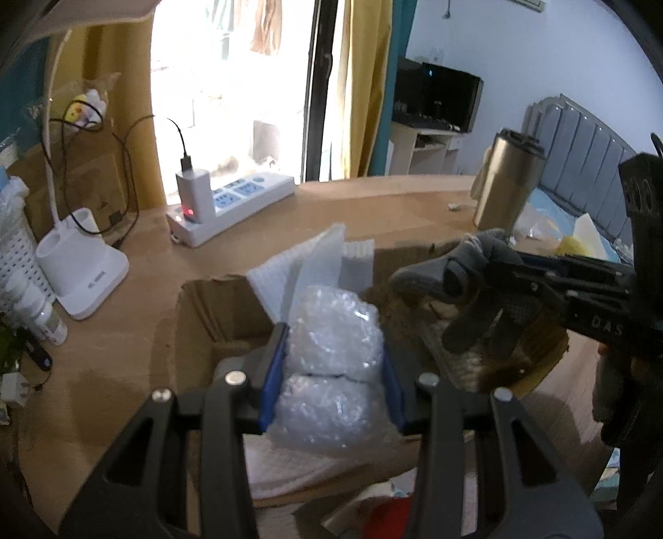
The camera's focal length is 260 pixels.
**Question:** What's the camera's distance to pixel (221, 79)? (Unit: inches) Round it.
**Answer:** 44 inches.

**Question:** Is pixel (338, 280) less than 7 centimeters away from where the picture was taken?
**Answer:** No.

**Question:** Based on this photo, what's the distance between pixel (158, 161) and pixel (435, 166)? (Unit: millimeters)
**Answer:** 1540 millimeters.

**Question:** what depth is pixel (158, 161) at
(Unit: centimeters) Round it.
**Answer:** 36 centimeters.

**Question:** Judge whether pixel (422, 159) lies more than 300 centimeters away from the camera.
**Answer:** No.

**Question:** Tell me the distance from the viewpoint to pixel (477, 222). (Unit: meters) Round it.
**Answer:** 0.35 meters.

